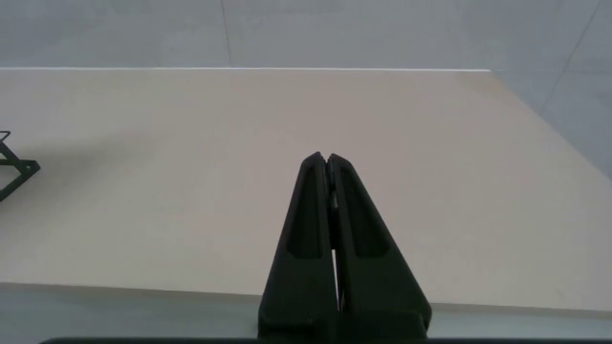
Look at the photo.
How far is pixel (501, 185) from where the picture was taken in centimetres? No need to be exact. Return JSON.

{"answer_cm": 43}

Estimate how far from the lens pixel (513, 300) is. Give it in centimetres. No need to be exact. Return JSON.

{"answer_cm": 31}

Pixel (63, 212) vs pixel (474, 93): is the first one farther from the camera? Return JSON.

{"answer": false}

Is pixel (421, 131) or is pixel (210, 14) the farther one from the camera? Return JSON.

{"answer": "pixel (210, 14)"}

